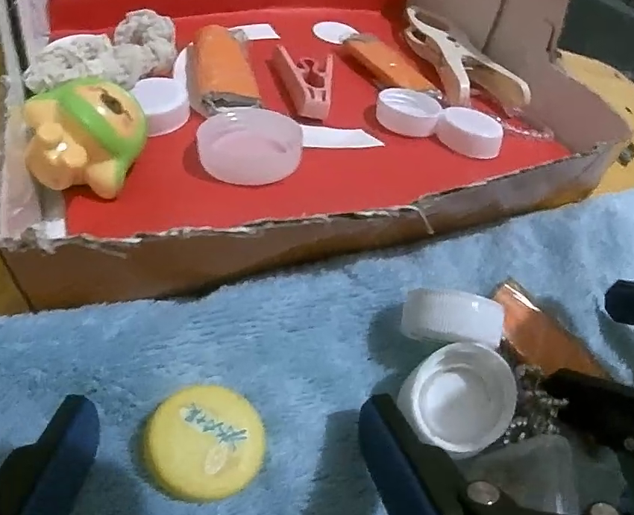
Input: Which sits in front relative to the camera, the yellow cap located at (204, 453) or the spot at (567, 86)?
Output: the yellow cap located at (204, 453)
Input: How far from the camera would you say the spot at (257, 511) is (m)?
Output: 0.099 m
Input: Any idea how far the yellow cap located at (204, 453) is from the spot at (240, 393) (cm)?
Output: 2.4 cm
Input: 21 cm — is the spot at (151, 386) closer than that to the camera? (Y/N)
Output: Y
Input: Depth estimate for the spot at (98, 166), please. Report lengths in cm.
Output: 13.4 cm
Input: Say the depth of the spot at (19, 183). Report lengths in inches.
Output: 4.2 in
